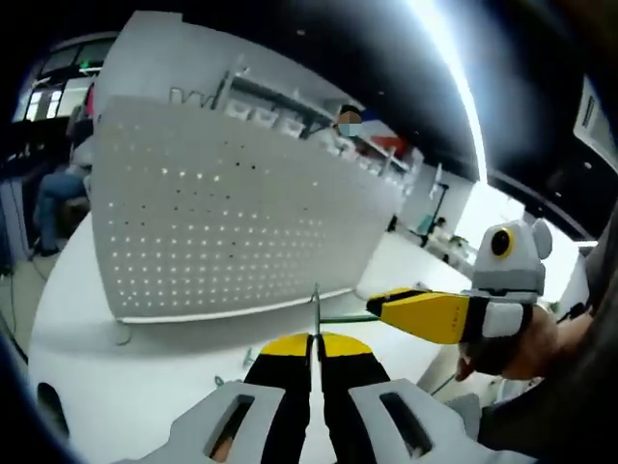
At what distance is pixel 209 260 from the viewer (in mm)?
310

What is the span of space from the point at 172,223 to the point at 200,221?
44 mm

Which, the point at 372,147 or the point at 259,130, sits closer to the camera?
the point at 259,130

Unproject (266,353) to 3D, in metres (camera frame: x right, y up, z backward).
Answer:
(-0.021, -0.054, -0.082)

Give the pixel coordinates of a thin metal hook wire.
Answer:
(318, 314)

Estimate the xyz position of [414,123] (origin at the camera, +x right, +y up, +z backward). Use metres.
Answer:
(1.958, 2.146, -3.114)

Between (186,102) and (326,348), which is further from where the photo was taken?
(186,102)

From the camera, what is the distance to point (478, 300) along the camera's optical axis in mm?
79

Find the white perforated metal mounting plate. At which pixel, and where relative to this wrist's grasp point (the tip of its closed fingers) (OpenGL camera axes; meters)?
[232, 222], offset (-0.123, 0.072, -0.183)

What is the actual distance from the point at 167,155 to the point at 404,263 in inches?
49.48

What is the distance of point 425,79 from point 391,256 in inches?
97.54

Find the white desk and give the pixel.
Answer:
(126, 387)

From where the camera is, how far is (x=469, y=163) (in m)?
3.466

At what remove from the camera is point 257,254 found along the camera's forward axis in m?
0.368

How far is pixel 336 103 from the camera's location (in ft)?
8.766

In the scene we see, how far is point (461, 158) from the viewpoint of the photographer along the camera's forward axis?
11.380ft

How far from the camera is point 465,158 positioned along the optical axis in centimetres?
334.3

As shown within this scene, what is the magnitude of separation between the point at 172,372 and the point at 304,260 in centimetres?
35.6

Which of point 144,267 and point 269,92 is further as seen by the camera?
point 269,92

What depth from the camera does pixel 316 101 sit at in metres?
2.719
